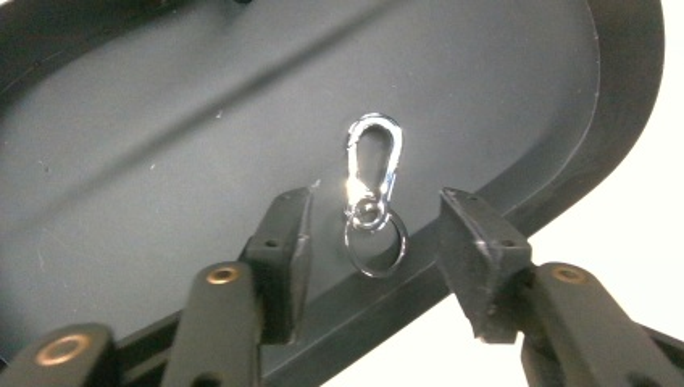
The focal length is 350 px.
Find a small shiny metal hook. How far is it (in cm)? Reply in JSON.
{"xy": [367, 200], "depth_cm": 14.7}
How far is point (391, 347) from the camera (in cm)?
14.9
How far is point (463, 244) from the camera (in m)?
0.087
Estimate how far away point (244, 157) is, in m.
0.141
